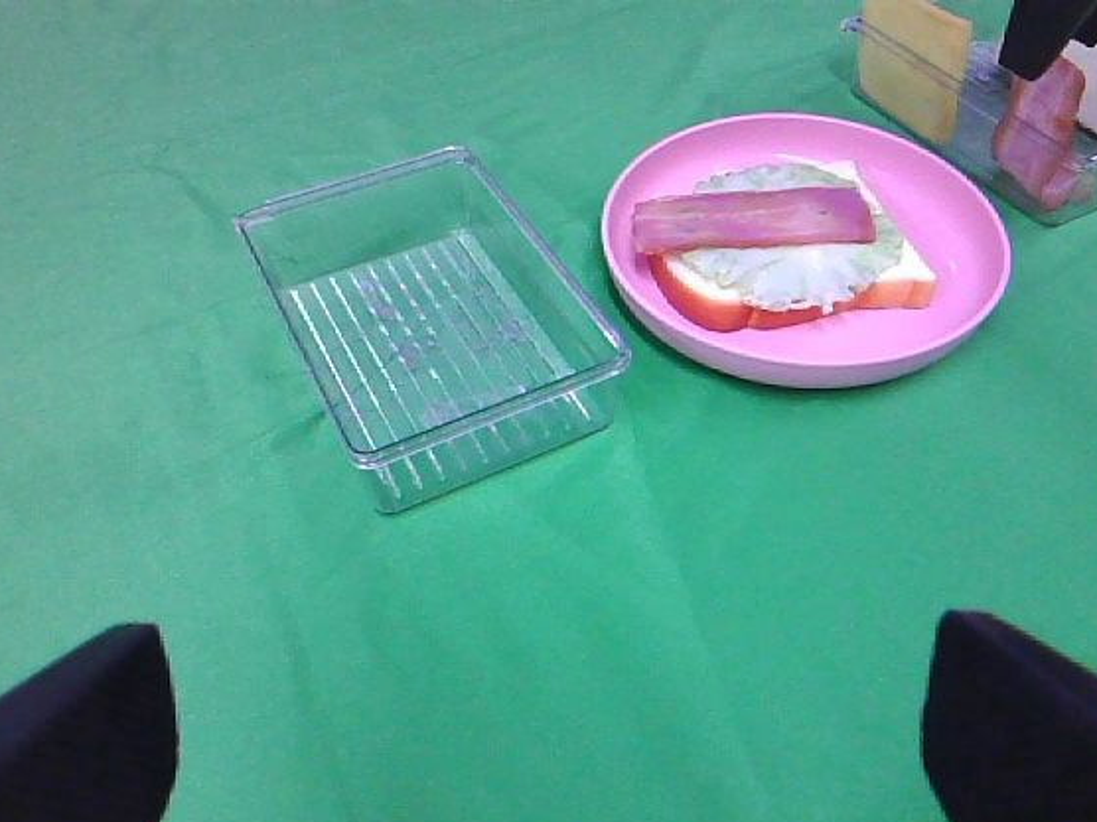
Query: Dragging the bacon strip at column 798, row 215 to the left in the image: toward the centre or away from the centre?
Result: toward the centre
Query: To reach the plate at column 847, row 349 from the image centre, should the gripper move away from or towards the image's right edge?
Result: towards
